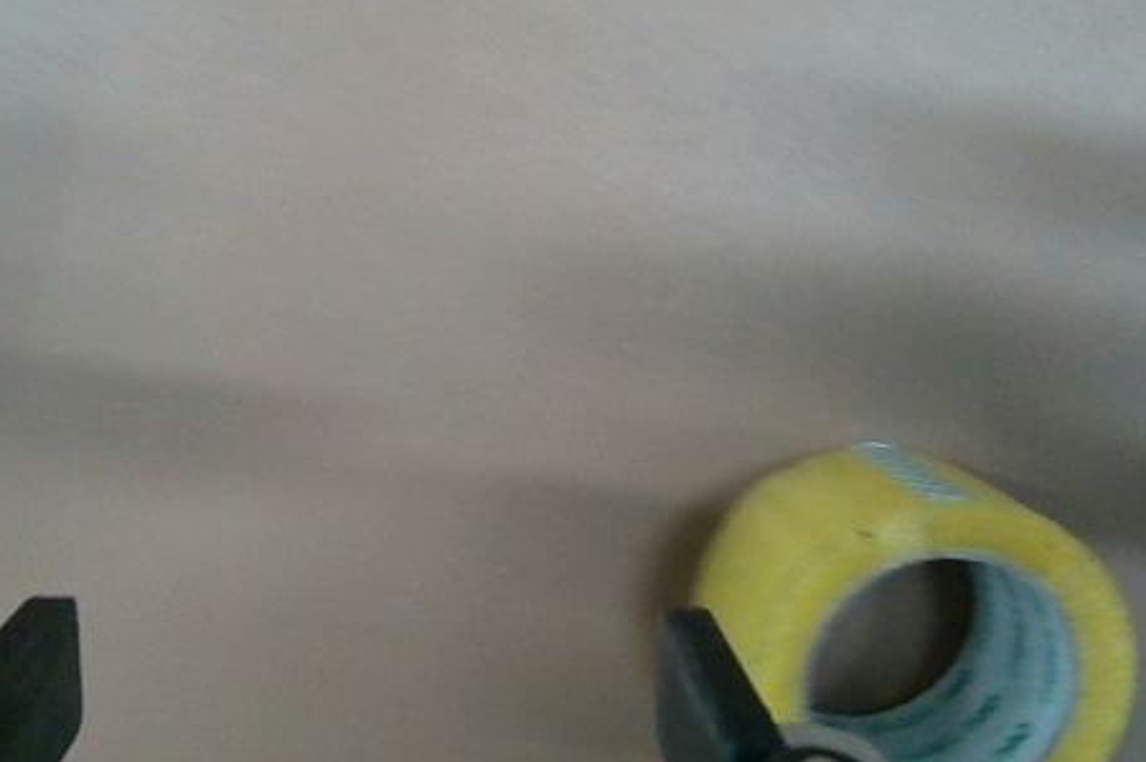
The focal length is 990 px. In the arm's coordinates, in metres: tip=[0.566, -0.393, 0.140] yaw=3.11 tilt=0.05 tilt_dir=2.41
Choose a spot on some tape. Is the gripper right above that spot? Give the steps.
Tape: pixel (1030, 707)
Where the gripper would land: (382, 442)
Error right in the picture ≈ 0.181 m
Error up in the picture ≈ -0.072 m
Picture right, in the arm's axes = (cos(yaw), sin(yaw)) = (cos(3.11), sin(3.11)) = (-1.000, 0.032)
Picture up, in the arm's axes = (-sin(yaw), cos(yaw)) = (-0.032, -1.000)
Move = error right * picture right + error up * picture up = 0.181 * (-1.000, 0.032) + (-0.072) * (-0.032, -1.000) = (-0.179, 0.078) m
Goal = tip + move = (0.566, -0.393) + (-0.179, 0.078) = (0.387, -0.315) m
Length of the move = sqrt((-0.179)^2 + 0.078^2) = 0.195 m
Lined up (within 0.02 m)? 0.195 >= 0.02, so no
